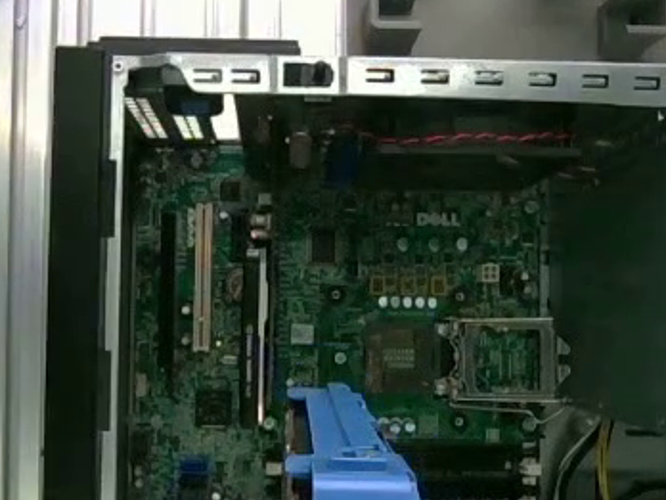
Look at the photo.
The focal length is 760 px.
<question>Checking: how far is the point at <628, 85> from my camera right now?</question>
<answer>Estimated at 31.7 cm.</answer>
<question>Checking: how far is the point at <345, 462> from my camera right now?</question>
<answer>Estimated at 14.9 cm.</answer>
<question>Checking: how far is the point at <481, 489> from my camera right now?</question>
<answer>Estimated at 44.8 cm.</answer>
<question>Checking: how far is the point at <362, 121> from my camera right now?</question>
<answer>Estimated at 33.6 cm.</answer>
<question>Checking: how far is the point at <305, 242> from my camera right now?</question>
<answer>Estimated at 45.6 cm.</answer>
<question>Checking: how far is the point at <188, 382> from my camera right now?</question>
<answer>Estimated at 44.3 cm.</answer>
